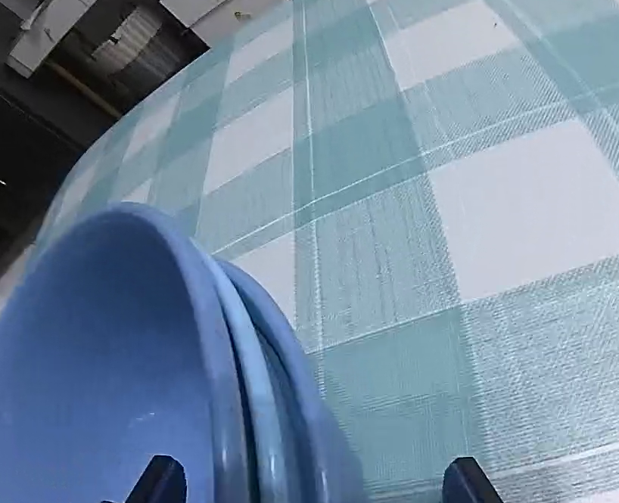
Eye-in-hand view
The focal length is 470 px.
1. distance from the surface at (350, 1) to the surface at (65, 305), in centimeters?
34.8 centimeters.
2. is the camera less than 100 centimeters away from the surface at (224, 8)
No.
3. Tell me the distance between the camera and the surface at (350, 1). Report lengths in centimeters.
36.9 centimeters.
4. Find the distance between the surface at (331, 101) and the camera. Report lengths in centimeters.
28.7 centimeters.
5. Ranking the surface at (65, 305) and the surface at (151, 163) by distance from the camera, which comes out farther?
The surface at (151, 163).
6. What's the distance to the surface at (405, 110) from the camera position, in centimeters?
24.1 centimeters.
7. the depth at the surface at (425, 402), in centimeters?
14.9 centimeters.
